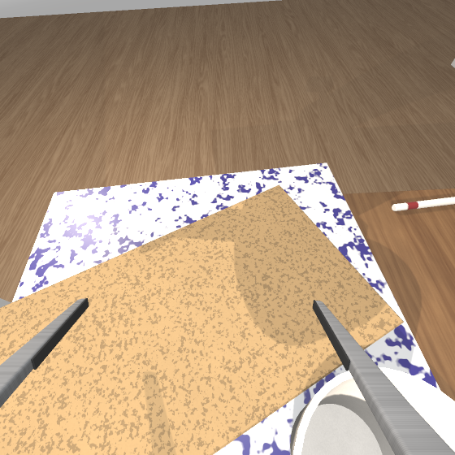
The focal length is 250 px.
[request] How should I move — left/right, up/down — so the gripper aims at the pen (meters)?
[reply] 0.226 to the right, 0.012 up
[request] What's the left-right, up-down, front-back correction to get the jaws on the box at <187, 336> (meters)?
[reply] 0.009 to the left, 0.027 down, 0.007 forward
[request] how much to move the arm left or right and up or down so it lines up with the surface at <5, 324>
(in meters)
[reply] 0.115 to the left, 0.026 down
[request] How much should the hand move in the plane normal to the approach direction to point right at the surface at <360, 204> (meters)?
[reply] 0.164 to the right, 0.009 up
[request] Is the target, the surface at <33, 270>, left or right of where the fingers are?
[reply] left
